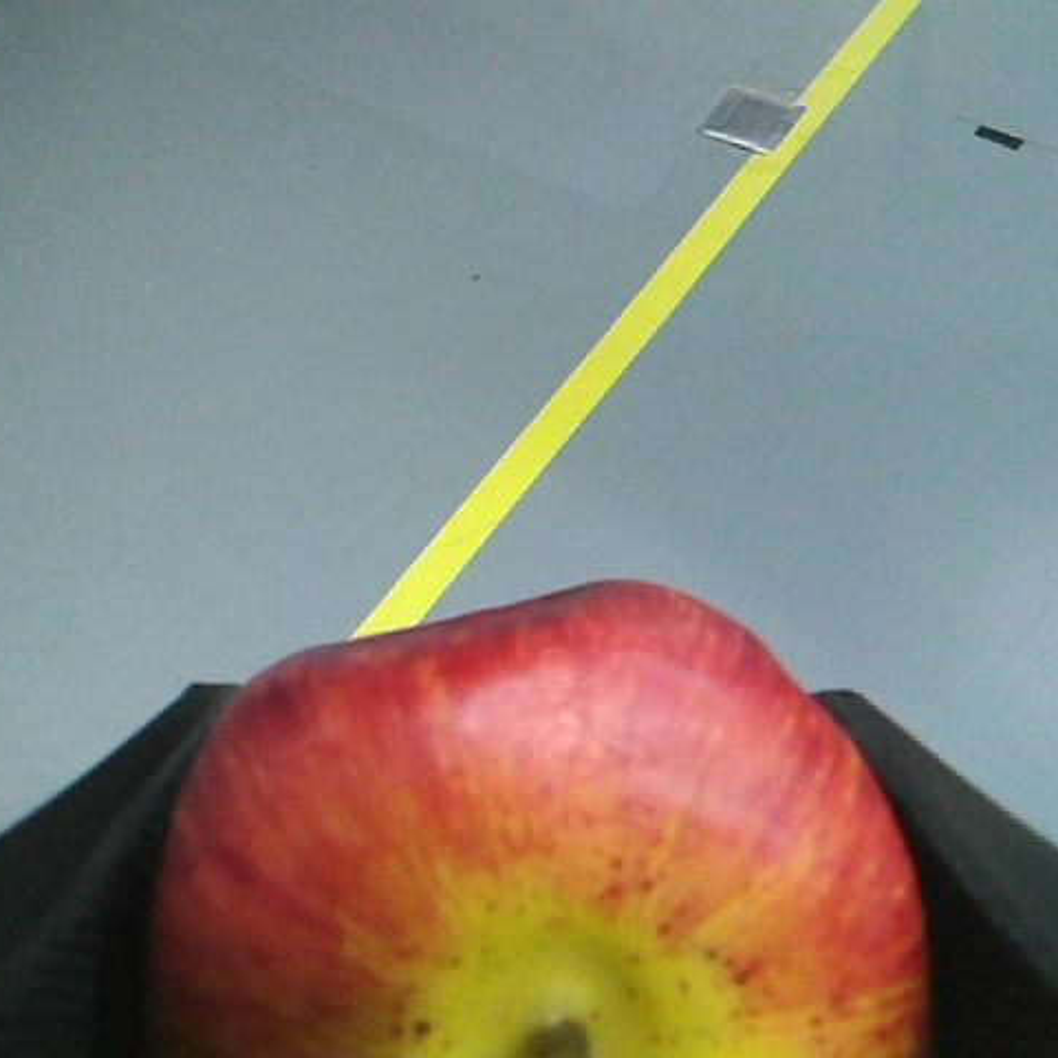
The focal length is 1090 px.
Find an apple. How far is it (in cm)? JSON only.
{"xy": [560, 825], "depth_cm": 8.5}
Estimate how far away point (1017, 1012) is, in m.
0.075
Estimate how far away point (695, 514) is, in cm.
127.8
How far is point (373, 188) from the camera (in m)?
1.649
